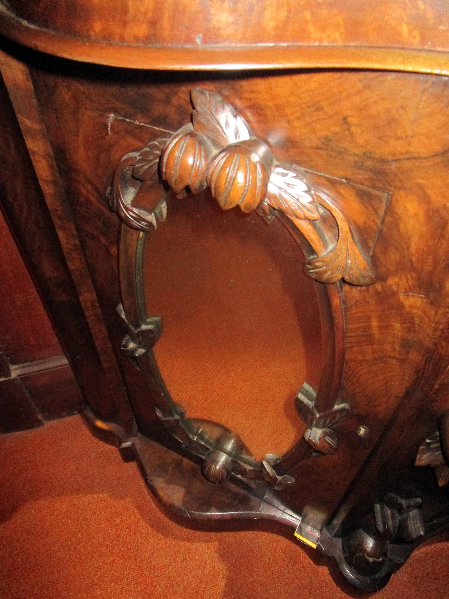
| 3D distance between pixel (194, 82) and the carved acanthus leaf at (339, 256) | 24cm |
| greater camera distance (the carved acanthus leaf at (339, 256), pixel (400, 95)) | The carved acanthus leaf at (339, 256) |
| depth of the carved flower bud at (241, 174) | 71cm |
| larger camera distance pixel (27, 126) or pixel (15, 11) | Pixel (27, 126) |
